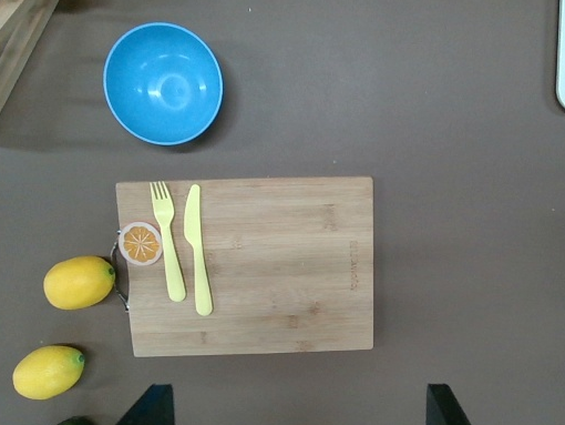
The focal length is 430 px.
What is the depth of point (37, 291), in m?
0.575
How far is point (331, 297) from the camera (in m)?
0.580
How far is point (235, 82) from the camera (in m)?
0.543
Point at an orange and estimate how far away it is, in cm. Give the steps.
Position in the image: (139, 240)
Endpoints: (119, 243), (161, 243)
Span in pixels = 161 - 119 = 42 px
Actual span ~ 5.5 cm
Distance = focal length * actual span / span in pixels = 430 * 5.5 / 42 = 56.3 cm
